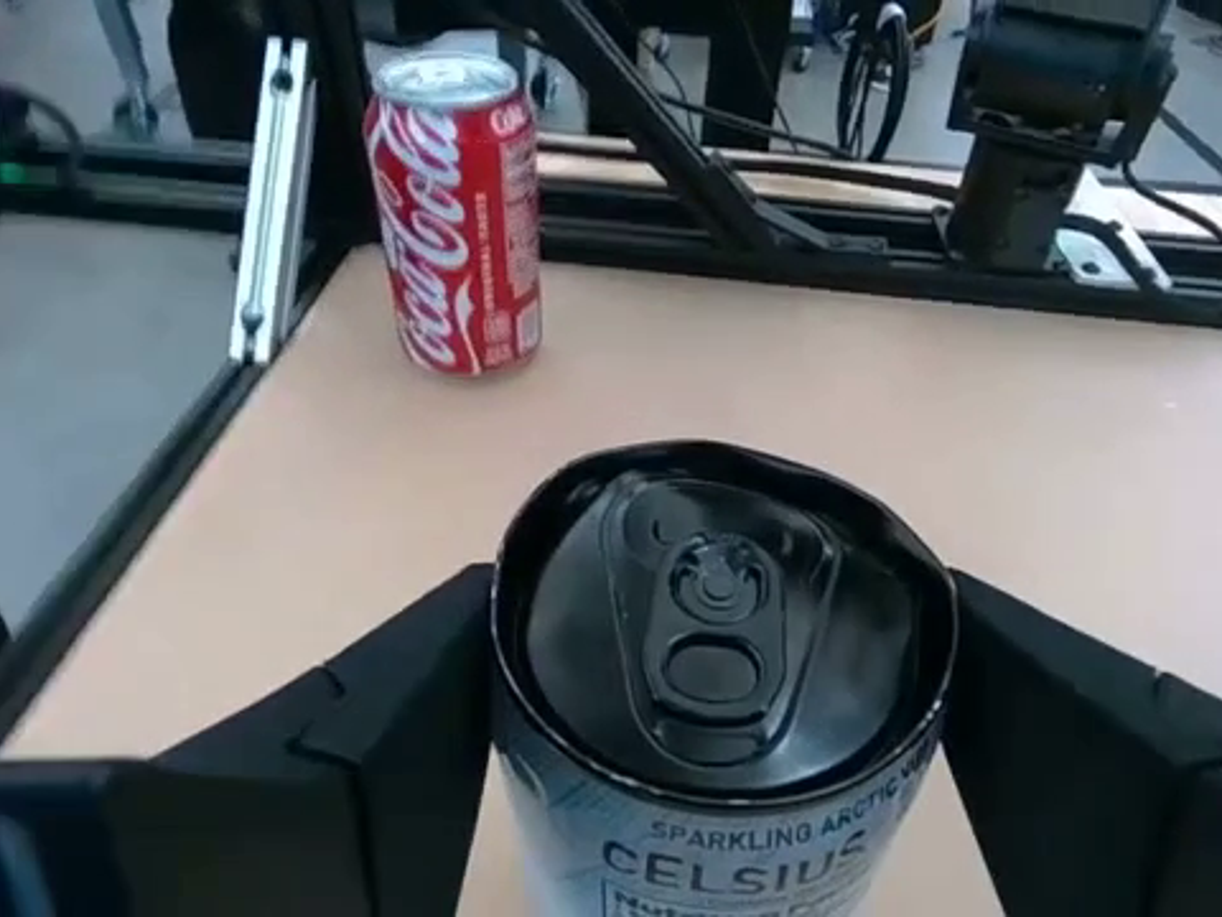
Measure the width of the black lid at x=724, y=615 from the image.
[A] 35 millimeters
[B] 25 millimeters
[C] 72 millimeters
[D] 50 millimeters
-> [D] 50 millimeters
